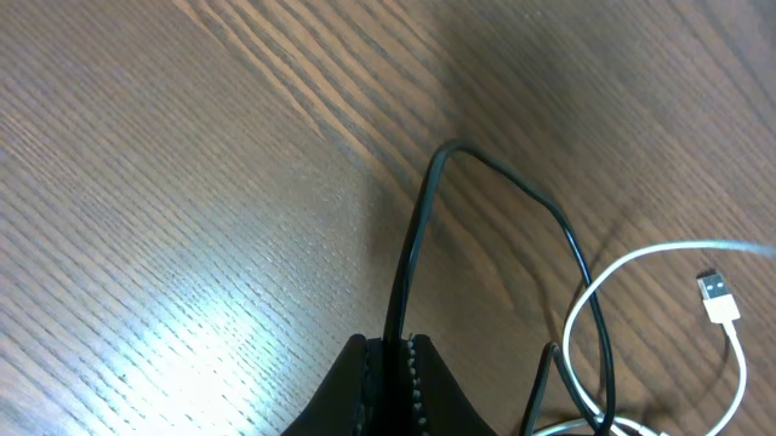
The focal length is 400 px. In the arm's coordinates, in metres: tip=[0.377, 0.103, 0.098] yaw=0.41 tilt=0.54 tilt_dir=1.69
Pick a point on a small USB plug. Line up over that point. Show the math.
Small USB plug: pixel (718, 298)
Spot straight below the gripper: (386, 357)
Offset right in the image ≈ 0.213 m
Offset up in the image ≈ -0.005 m, ignoring height (the point only appears above the landing spot because of the viewpoint)
Image right, in the arm's axes = (cos(yaw), sin(yaw)) = (cos(0.41), sin(0.41)) = (0.917, 0.399)
Image up, in the arm's axes = (-sin(yaw), cos(yaw)) = (-0.399, 0.917)
Move = offset right * image right + offset up * image up = 0.213 * (0.917, 0.399) + (-0.005) * (-0.399, 0.917) = (0.197, 0.080) m
Target = tip + move = (0.377, 0.103) + (0.197, 0.080) = (0.574, 0.183) m
Length of the move = sqrt(0.197^2 + 0.080^2) = 0.213 m
Lined up already (within 0.02 m)? 0.213 >= 0.02, so no
